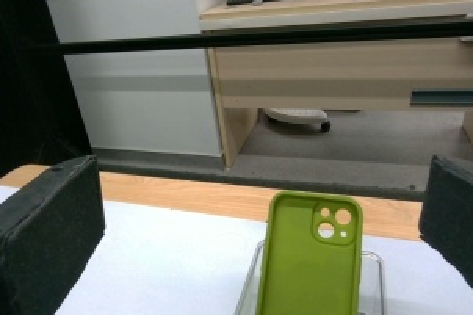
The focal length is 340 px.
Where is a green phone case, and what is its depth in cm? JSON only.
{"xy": [310, 260], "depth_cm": 27.4}
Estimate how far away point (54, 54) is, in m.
1.32
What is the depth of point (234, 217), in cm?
43.8
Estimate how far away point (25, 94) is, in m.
1.41
